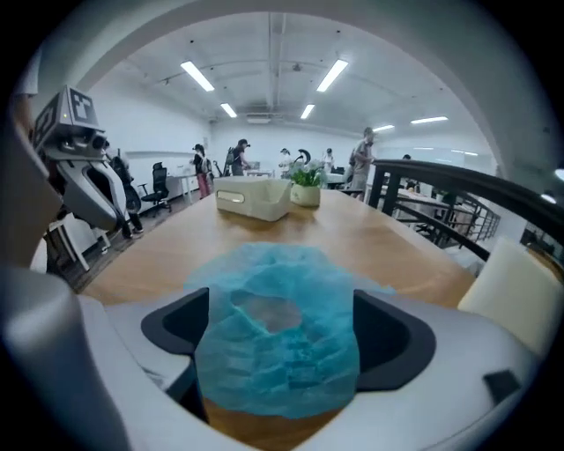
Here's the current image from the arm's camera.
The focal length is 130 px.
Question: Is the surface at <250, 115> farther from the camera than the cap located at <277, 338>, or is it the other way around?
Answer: surface at <250, 115>

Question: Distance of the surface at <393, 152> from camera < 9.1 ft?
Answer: No

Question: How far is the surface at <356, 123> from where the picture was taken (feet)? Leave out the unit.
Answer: 14.2

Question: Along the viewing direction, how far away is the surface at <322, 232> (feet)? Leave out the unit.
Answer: 1.0

